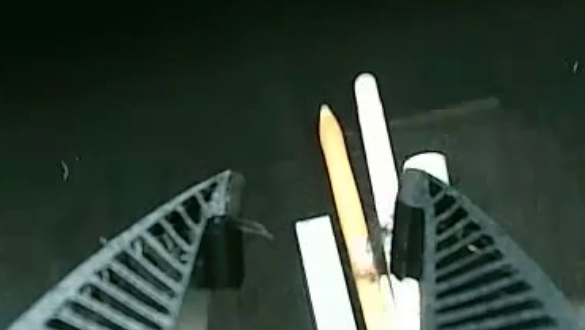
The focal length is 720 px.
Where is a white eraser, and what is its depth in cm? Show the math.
Location: (324, 295)
Opposite edges: (308, 297), (347, 289)
Apparent size = √((347 - 308)² + (297 - 289)²) = 40 px
Physical size ≈ 1.7 cm
Distance = focal length · physical size / apparent size = 720 · 1.7 / 40 = 30.6 cm
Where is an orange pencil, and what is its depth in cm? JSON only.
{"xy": [346, 203], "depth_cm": 32.0}
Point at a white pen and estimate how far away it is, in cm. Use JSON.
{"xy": [378, 149], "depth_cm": 33.0}
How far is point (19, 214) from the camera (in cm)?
32.8
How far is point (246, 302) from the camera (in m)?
0.30
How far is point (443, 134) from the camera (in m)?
0.33
